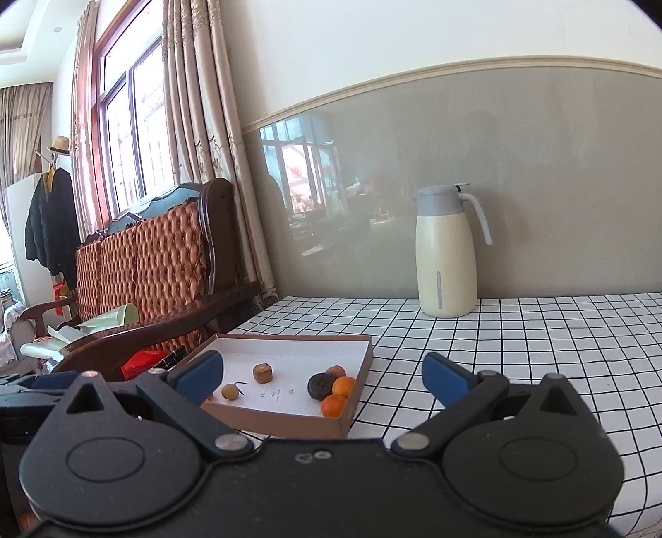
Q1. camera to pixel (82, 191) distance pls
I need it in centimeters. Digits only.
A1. 155.5

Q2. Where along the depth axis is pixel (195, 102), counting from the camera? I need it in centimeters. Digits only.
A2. 85.3

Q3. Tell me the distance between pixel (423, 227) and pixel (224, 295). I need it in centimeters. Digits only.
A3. 54.4

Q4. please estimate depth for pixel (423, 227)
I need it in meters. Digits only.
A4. 0.603

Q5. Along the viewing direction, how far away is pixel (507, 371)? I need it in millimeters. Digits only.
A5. 399

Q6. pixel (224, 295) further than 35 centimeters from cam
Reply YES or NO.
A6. YES.

